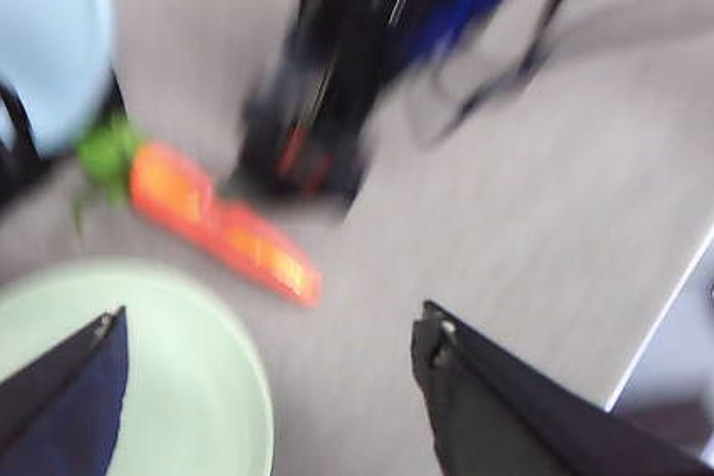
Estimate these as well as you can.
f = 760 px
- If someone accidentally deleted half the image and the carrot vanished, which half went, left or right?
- left
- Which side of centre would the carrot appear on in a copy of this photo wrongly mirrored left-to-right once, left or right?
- right
